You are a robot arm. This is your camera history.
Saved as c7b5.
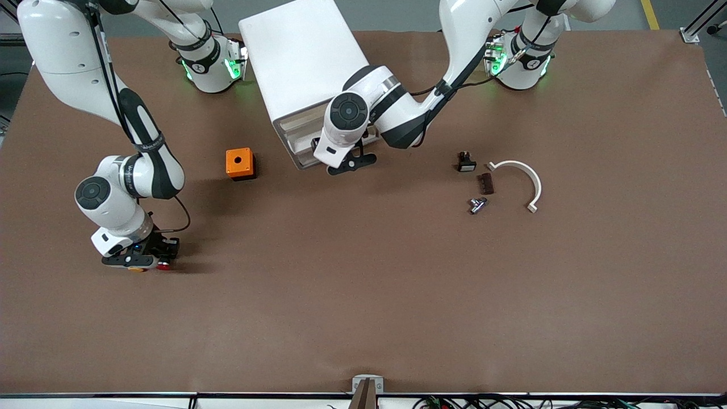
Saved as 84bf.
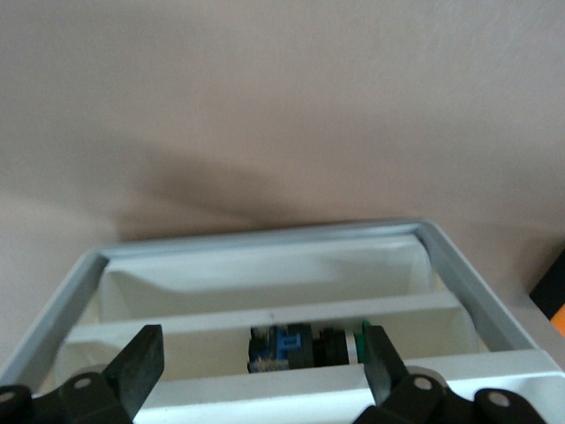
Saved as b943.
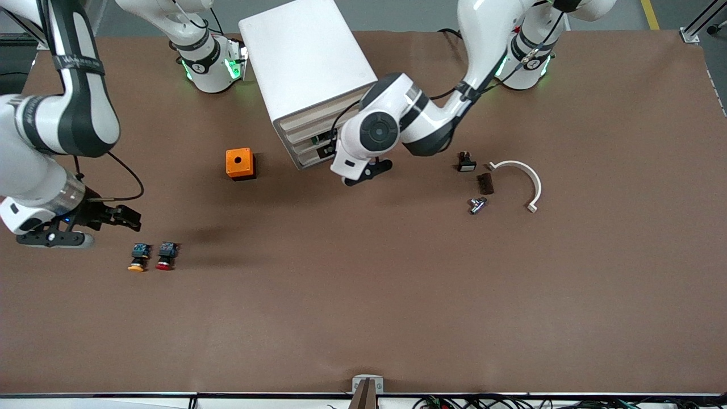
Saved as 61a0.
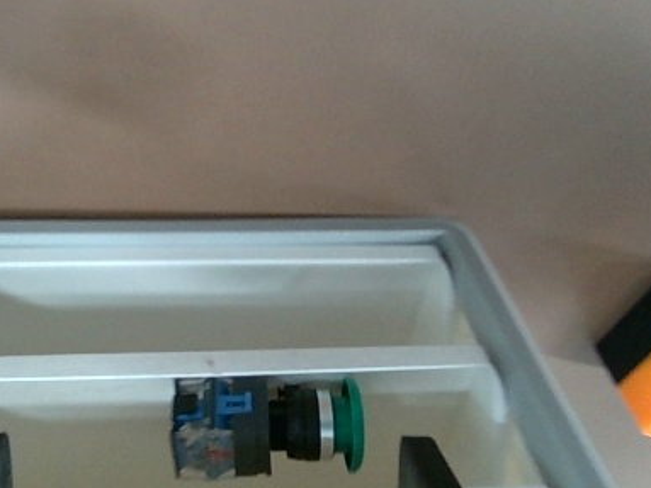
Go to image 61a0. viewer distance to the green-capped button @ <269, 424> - 26.4 centimetres
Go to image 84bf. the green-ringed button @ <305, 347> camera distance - 20.3 centimetres
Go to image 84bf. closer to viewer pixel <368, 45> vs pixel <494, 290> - Pixel <368, 45>
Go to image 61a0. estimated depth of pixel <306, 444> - 26.6 centimetres
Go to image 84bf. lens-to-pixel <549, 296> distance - 31.6 centimetres
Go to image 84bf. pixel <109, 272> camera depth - 26.4 centimetres
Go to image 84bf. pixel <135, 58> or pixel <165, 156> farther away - Pixel <165, 156>
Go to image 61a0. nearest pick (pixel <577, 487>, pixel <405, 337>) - Pixel <577, 487>
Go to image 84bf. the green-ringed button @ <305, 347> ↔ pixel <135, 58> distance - 20.9 centimetres
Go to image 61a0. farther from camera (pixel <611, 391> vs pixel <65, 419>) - Pixel <611, 391>
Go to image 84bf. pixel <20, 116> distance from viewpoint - 23.4 centimetres
